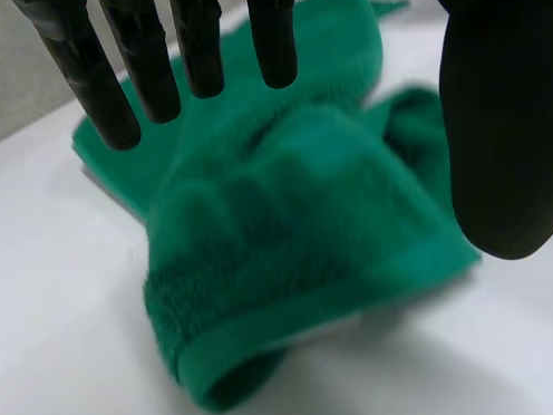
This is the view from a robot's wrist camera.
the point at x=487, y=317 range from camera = 18.4 centimetres.
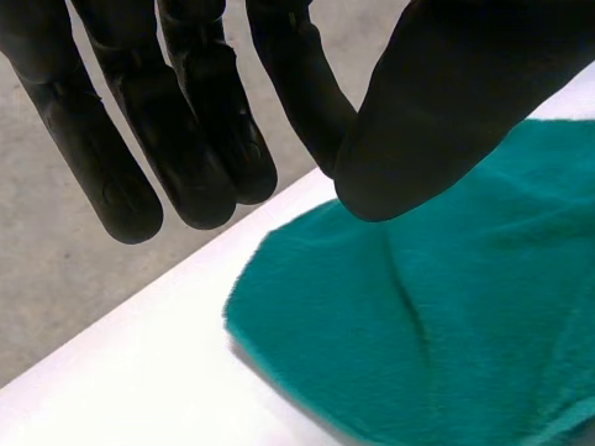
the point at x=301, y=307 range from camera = 37.3 centimetres.
